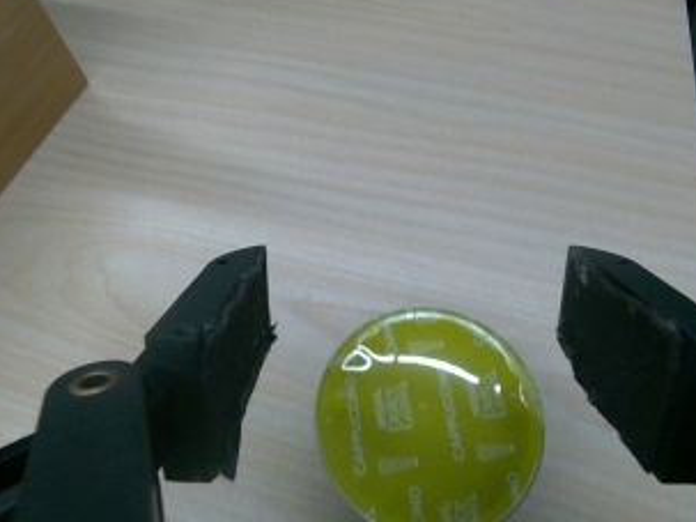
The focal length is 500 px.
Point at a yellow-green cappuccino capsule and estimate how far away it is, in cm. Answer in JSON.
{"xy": [428, 412], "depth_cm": 11.5}
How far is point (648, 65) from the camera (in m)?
0.235
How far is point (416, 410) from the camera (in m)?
0.115
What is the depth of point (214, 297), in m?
0.080
